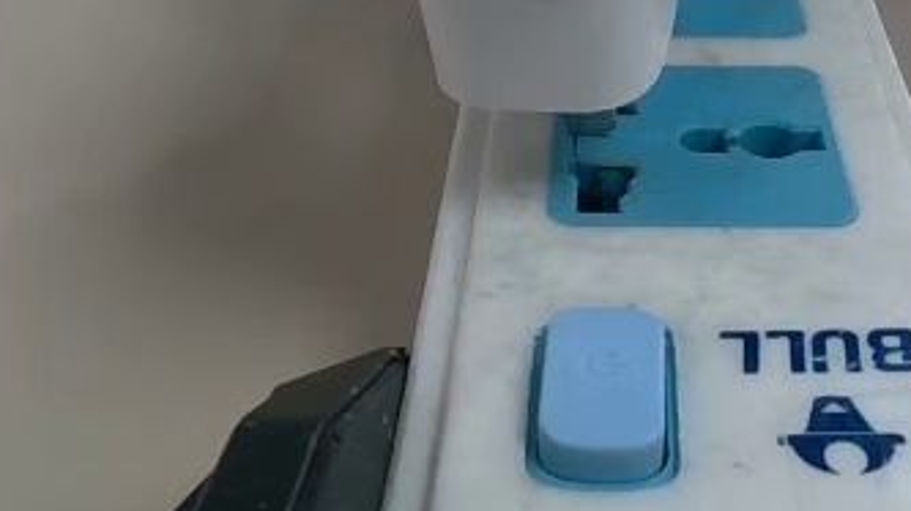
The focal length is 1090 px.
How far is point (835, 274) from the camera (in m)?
0.106
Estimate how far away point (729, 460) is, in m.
0.089
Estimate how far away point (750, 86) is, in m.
0.132
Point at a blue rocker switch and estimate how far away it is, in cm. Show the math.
Location: (605, 373)
Opposite edges: (532, 397), (671, 397)
Span in the image = 671 - 532 = 139 px
Actual span: about 1.1 cm
Depth = focal length * actual span / span in the image = 1090 * 1.1 / 139 = 8.6 cm
